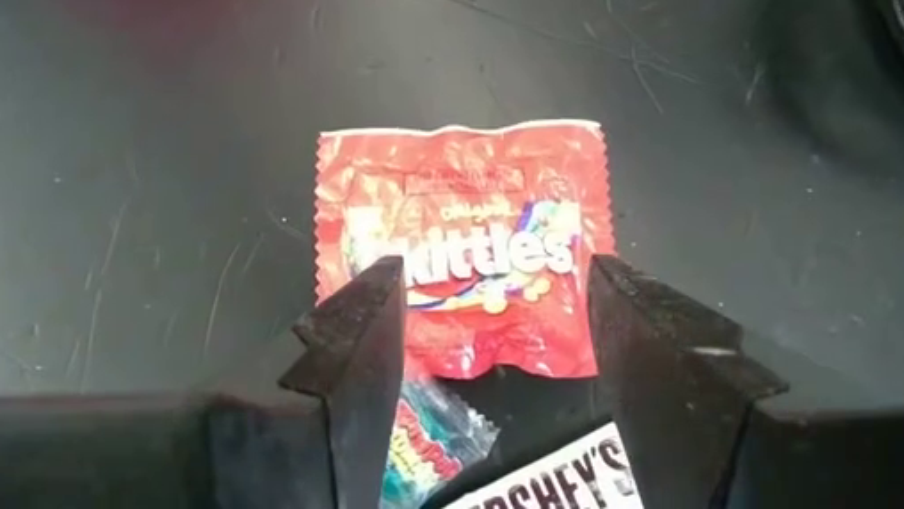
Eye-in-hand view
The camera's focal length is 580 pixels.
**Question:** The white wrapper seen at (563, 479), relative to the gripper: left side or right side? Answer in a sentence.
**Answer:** To line up with the white wrapper seen at (563, 479), the gripper must shift right.

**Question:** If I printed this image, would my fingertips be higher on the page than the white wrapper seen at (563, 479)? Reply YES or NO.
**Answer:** YES.

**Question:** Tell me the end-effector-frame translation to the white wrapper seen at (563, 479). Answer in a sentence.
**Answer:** The TCP reaches the white wrapper seen at (563, 479) after a tool-frame translation of 1 inch to the right, 3 inches down and 1 inch forward.

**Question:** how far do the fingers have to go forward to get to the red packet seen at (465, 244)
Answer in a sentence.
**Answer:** Only counting the approach direction, the red packet seen at (465, 244) is forward of the fingertip plane by 2 inches.

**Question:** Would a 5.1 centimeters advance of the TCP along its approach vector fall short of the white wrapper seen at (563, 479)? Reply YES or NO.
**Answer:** NO

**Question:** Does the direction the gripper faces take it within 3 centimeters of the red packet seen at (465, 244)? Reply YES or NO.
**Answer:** YES

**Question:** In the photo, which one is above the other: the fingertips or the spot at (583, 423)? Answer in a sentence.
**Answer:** In the photo, the fingertips are above the spot at (583, 423).

